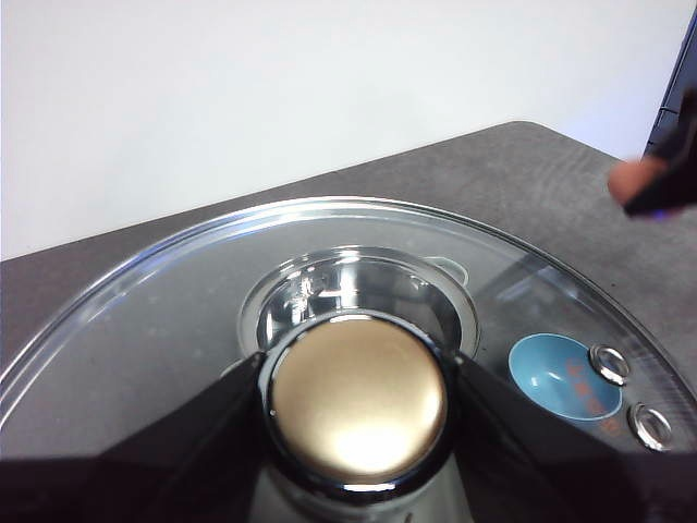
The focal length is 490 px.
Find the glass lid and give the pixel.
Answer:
[163,316]

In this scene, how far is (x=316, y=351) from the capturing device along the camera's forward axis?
11.0 centimetres

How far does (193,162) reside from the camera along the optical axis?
2.836ft

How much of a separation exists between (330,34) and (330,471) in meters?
0.884

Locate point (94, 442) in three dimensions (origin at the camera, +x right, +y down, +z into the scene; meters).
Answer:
(-0.097, 0.067, 0.184)

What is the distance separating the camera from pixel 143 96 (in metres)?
0.759

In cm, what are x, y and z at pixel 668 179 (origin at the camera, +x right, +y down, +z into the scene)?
(19.0, -5.1, 30.4)

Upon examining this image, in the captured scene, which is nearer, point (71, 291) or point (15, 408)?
point (15, 408)

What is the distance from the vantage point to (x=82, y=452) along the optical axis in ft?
0.591

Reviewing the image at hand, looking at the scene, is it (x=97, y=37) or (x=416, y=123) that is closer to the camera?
(x=97, y=37)

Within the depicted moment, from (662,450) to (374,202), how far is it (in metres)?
0.142

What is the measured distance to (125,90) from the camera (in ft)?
2.436

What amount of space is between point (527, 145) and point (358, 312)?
1110 millimetres

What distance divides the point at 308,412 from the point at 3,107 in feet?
2.550

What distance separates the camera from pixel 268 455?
3.92 inches

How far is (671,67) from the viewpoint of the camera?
1512 millimetres

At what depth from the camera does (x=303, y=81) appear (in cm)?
88.6

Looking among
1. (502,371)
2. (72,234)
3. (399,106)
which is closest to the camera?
(502,371)
